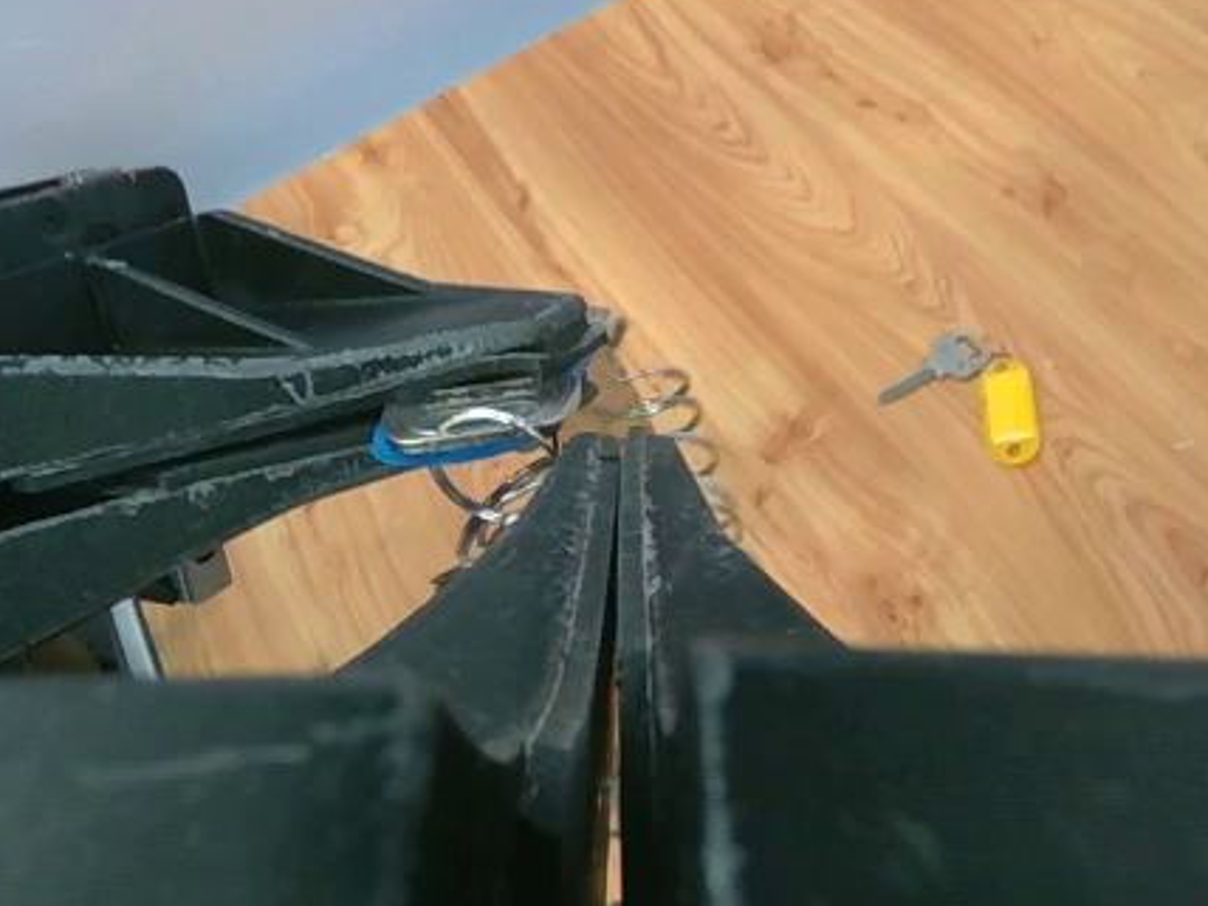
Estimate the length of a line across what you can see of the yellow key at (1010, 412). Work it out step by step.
Physical span ≈ 4.7 cm
Endpoints: (1004, 356), (1016, 463)
Span in the image = sqrt((1016 - 1004)^2 + (463 - 356)^2) = 108 px
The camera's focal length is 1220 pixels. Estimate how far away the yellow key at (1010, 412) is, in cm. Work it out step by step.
Depth = focal length * physical span / span in the image = 1220 * 4.7 / 108 = 53.1 cm
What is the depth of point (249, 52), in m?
0.702
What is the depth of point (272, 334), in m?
0.176
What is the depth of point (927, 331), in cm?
55.2
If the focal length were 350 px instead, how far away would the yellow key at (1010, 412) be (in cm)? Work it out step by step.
Depth = focal length * physical span / span in the image = 350 * 4.7 / 108 = 15.2 cm
